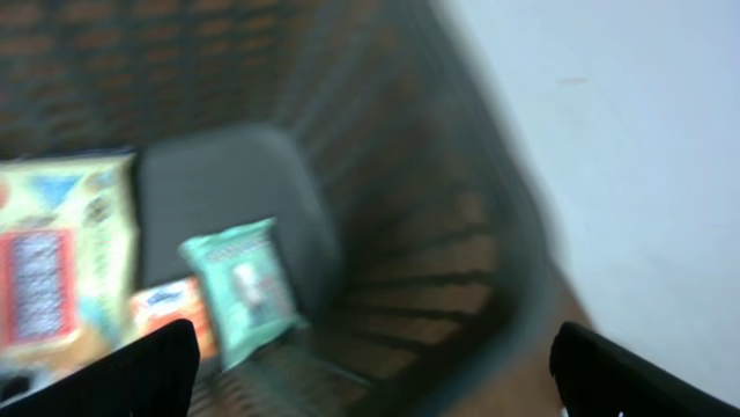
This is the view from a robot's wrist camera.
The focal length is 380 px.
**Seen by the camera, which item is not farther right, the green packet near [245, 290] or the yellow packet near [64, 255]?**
The yellow packet

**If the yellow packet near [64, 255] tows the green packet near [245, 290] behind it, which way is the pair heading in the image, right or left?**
Left

